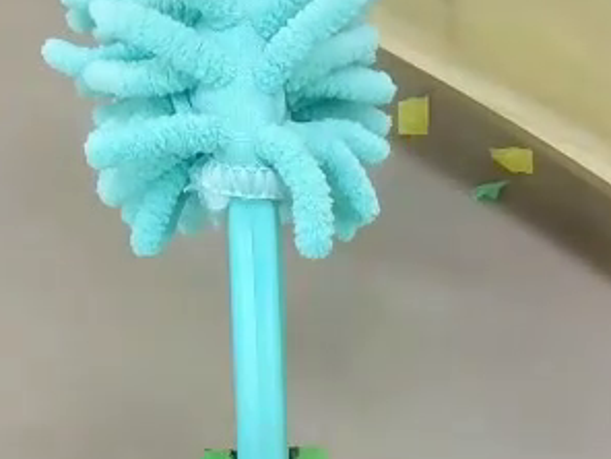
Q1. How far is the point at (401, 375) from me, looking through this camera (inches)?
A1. About 21.8 in.

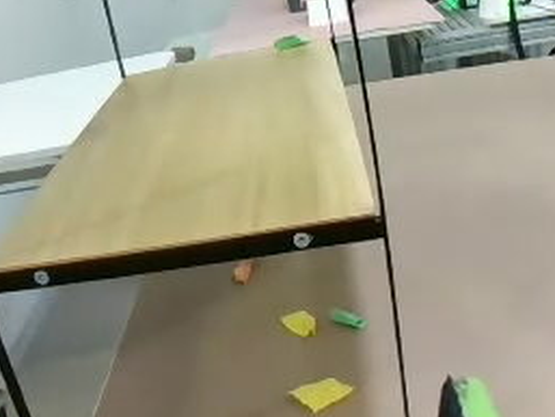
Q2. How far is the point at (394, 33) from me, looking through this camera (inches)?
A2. About 74.7 in.

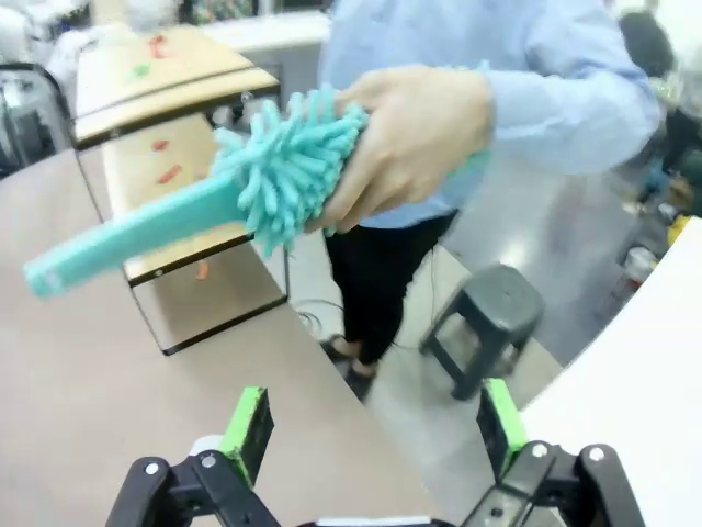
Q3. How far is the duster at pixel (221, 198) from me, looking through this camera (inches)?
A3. About 9.0 in.

